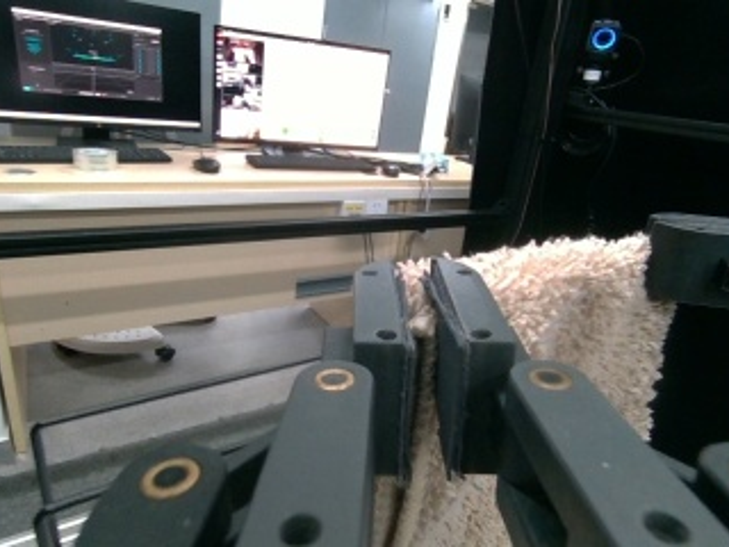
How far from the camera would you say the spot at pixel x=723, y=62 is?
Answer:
1.08 m.
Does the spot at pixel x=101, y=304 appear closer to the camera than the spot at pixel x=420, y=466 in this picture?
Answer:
Nope.
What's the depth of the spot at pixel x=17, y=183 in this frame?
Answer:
1.09 m.
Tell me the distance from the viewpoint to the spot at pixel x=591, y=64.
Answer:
1.32 m.
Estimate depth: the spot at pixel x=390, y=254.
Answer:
1.71 m.
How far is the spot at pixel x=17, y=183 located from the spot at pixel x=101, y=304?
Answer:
0.36 m.
